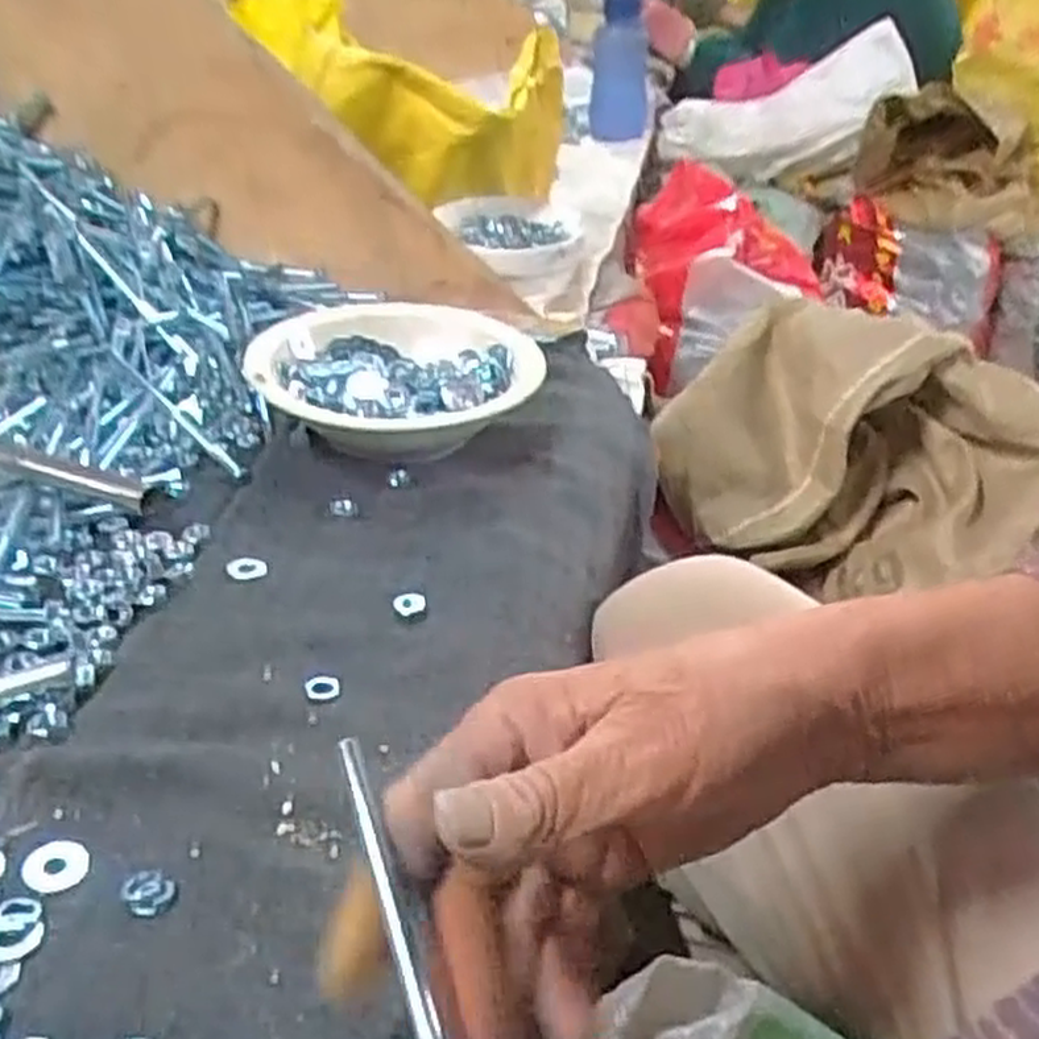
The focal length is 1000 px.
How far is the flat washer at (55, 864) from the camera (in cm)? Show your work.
Edges: (21, 867), (89, 867)
True span ≈ 2.2 cm
Span in pixels = 89 - 21 = 68 px
Distance = focal length × true span / span in pixels = 1000 × 2.2 / 68 = 32.4 cm
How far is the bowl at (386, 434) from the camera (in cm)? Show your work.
Edges: (243, 374), (547, 374)
True span ≈ 18.4 cm
Span in pixels = 547 - 243 = 304 px
Distance = focal length × true span / span in pixels = 1000 × 18.4 / 304 = 60.5 cm
